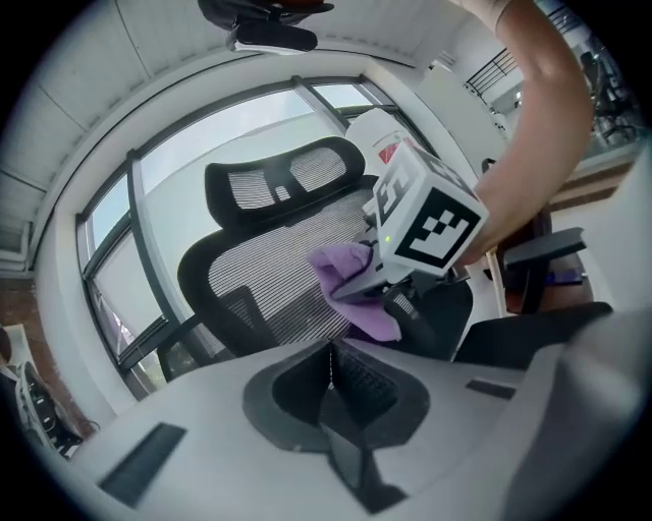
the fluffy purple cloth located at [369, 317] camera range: 0.215 m
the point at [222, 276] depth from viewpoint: 0.201 m
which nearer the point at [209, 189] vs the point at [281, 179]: the point at [209, 189]
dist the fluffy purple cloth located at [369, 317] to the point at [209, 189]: 0.297 m
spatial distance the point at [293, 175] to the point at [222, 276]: 0.260 m
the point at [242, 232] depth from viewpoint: 0.233 m
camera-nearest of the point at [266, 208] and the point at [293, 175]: the point at [266, 208]
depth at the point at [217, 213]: 0.188 m
